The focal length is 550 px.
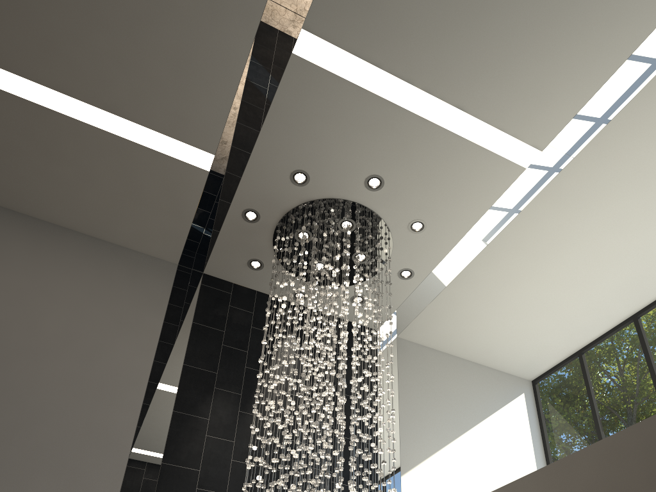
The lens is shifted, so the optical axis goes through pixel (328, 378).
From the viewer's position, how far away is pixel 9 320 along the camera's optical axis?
522 cm

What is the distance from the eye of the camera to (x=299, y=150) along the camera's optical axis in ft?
16.5

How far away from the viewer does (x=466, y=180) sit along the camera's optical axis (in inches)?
206

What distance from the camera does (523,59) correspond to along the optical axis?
4.27m

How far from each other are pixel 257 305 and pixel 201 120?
226 centimetres

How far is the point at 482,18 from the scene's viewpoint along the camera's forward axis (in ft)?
13.3

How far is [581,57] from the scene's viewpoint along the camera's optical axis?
4243 mm

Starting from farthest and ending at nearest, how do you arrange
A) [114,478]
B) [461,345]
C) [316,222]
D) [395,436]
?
[461,345]
[395,436]
[316,222]
[114,478]

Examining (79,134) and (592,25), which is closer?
(592,25)

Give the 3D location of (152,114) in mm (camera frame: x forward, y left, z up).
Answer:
(4800, 1523, 2297)

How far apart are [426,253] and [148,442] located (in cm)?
351

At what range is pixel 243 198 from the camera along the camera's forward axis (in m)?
5.53

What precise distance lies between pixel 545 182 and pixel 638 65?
45.5 inches

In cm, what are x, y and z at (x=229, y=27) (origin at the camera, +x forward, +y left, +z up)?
(418, 75, 265)

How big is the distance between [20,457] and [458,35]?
16.0 feet

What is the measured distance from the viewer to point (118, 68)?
448cm

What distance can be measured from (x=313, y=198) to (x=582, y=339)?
4098mm

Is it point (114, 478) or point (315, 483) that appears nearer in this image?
point (315, 483)

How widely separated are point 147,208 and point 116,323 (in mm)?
1231

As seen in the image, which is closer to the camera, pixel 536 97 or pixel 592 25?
pixel 592 25

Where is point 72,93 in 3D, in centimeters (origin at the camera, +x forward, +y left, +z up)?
(467, 217, 241)

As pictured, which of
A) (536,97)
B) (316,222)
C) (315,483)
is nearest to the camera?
(315,483)

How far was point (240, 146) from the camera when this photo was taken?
5031 mm
